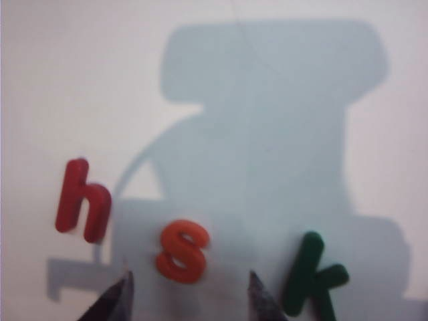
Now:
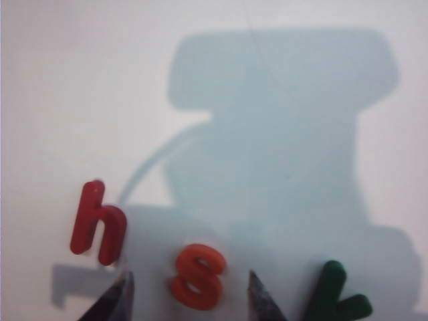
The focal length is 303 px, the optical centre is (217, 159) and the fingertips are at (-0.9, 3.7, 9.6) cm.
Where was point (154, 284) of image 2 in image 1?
[140, 263]
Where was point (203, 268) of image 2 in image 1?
[188, 243]
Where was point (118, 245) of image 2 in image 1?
[103, 224]
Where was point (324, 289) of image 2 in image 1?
[303, 259]
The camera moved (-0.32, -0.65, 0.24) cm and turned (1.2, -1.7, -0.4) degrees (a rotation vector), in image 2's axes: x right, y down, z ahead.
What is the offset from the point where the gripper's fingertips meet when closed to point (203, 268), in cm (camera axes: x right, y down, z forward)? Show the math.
Match in image 1: (188, 243)
Lens distortion: small
Without the rotation = (188, 243) rotated by (-1.2, 1.7, 0.4) degrees = (196, 249)
Disparity in y = 249 - 268 = -19 px
Pixels from centre = 249 - 159 = 90 px
Depth = (focal length * move down - pixels from centre * move ahead) / disparity = (303 * (-0.65) - 90 * 0.24) / (-19) = (-196.95 - 21.6) / (-19) = -218.55 / (-19) = 11.5 cm
Right of the camera = (x - centre x) * depth / focal length = (203 - 217) * 11.5 / 303 = -0.5 cm
Down from the camera = (y - centre y) * depth / focal length = (268 - 159) * 11.5 / 303 = 4.1 cm
Offset = (right, down, depth) - fingertips = (-0.5, 4.1, 11.5) - (-0.9, 3.7, 9.6) = (0.4, 0.4, 1.9) cm
Would closing now pinch that exact spot? maybe
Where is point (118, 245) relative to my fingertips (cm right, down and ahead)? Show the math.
Match in image 1: (103, 224)
Lens distortion: small
Without the rotation = (103, 224) rotated by (-1.2, 1.7, 0.4) degrees = (112, 229)
Disparity in y = 229 - 245 = -16 px
Pixels from centre = 229 - 159 = 70 px
Depth = (focal length * move down - pixels from centre * move ahead) / disparity = (303 * (-0.65) - 70 * 0.24) / (-16) = (-196.95 - 16.8) / (-16) = -213.75 / (-16) = 13.4 cm
Right of the camera = (x - centre x) * depth / focal length = (118 - 217) * 13.4 / 303 = -4.4 cm
Down from the camera = (y - centre y) * depth / focal length = (245 - 159) * 13.4 / 303 = 3.8 cm
Offset = (right, down, depth) - fingertips = (-4.4, 3.8, 13.4) - (-0.9, 3.7, 9.6) = (-3.5, 0.1, 3.8) cm
Would closing now pinch that exact spot? no
